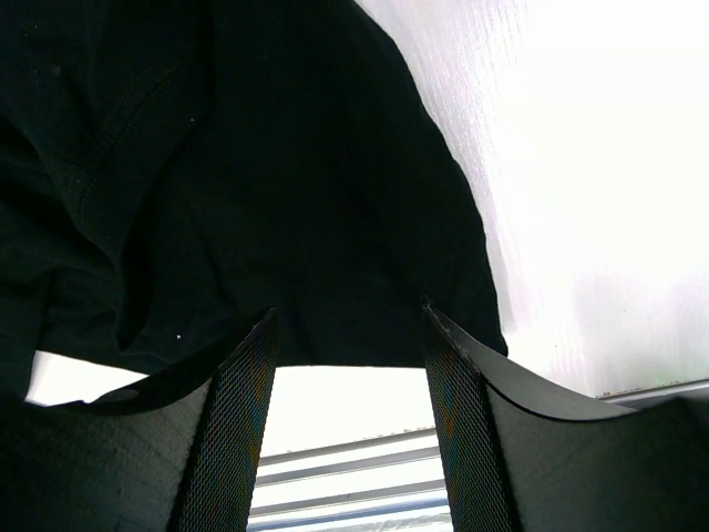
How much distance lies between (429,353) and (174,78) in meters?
0.151

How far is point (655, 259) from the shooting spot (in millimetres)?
211

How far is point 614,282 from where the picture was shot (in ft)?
0.716

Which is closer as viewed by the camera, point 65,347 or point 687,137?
point 687,137

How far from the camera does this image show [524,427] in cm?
6.2

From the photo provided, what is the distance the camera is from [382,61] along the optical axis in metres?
0.182

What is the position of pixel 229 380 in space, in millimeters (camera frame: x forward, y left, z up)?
(95, 28, -25)

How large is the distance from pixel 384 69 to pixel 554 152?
0.280ft

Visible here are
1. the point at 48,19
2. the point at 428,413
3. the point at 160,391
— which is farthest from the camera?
the point at 428,413

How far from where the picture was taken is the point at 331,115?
194 millimetres

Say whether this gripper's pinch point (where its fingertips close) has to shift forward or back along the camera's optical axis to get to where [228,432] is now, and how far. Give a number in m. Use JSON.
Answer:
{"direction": "back", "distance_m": 0.055}

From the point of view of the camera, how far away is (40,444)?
44 mm

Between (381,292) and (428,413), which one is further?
(428,413)

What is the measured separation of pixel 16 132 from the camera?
209 millimetres

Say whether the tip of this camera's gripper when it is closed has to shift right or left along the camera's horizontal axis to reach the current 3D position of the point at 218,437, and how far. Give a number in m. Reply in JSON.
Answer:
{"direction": "left", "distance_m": 0.025}

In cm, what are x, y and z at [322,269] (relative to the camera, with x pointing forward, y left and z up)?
(22.5, 1.7, -0.2)

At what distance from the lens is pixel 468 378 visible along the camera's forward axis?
0.093 m

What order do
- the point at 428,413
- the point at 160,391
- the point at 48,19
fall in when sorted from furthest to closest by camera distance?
the point at 428,413, the point at 48,19, the point at 160,391

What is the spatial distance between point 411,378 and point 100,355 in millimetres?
195

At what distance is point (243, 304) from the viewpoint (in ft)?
0.751

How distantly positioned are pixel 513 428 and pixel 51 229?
0.246 m

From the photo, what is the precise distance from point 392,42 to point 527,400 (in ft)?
0.530

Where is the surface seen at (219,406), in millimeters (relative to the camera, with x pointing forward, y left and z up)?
(88, 28, -29)

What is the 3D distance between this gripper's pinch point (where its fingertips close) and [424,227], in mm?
76

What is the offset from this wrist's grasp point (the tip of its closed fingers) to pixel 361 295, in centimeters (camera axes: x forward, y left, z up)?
(7.9, -0.6, 0.2)

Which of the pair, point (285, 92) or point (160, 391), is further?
point (285, 92)

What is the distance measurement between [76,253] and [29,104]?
0.250 ft
